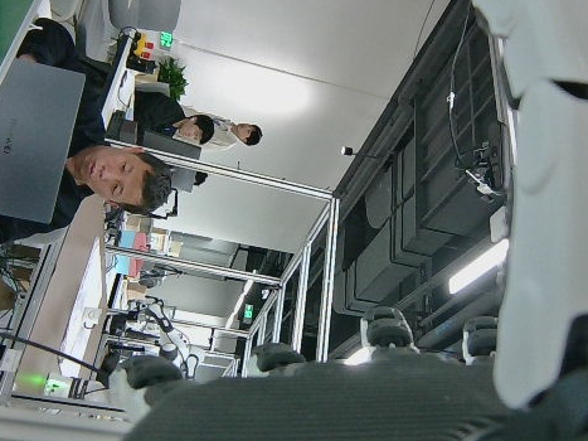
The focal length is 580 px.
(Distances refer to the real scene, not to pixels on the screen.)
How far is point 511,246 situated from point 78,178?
1690 mm

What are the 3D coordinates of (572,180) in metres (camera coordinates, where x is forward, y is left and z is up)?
(0.094, -0.046, 0.007)

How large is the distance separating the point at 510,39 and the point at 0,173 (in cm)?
123.9

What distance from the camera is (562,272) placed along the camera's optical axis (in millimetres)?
91

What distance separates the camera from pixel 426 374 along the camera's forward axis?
0.113 m

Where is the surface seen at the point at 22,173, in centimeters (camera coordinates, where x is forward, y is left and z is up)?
(119.2, 53.5, 9.4)

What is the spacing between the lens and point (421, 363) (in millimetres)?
117

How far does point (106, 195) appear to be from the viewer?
1.662 meters

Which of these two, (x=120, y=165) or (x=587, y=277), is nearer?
(x=587, y=277)

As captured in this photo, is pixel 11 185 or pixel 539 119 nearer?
pixel 539 119

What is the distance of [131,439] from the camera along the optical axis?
10.0 centimetres

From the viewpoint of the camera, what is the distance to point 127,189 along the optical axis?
1.637 m

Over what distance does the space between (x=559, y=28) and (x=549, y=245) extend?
0.042 meters

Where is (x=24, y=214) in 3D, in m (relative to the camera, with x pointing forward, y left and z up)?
(1.190, 0.528, 0.012)

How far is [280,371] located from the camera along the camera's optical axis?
201mm

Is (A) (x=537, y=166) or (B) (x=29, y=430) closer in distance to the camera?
(A) (x=537, y=166)

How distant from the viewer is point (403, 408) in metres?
0.103

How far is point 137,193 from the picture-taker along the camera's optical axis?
1642 millimetres

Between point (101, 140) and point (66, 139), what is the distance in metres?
0.548

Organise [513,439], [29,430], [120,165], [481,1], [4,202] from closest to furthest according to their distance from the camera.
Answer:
[513,439] < [481,1] < [29,430] < [4,202] < [120,165]

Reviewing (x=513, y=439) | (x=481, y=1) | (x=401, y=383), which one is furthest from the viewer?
(x=481, y=1)
